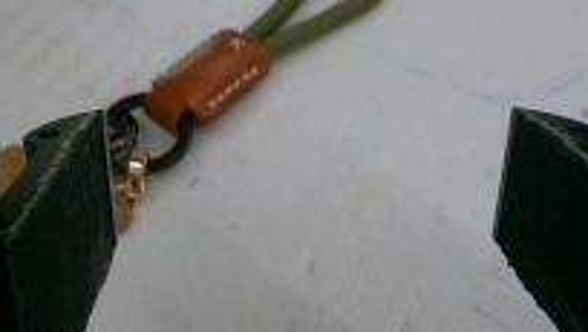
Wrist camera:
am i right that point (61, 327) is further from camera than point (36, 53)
No
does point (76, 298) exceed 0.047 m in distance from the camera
Yes
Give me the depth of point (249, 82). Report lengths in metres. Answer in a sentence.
The distance between the lens and point (249, 82) is 0.190 m.
